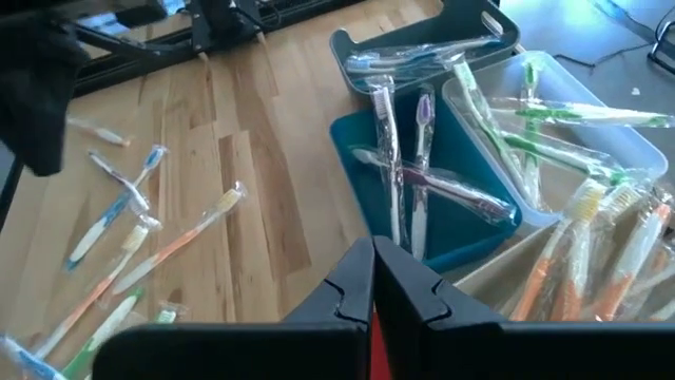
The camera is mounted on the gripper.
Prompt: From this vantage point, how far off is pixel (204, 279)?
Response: 36.8 centimetres

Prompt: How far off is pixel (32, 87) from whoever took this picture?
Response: 18.9 centimetres

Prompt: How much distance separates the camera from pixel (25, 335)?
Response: 36.8 centimetres

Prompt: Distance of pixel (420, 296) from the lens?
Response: 6.7 centimetres

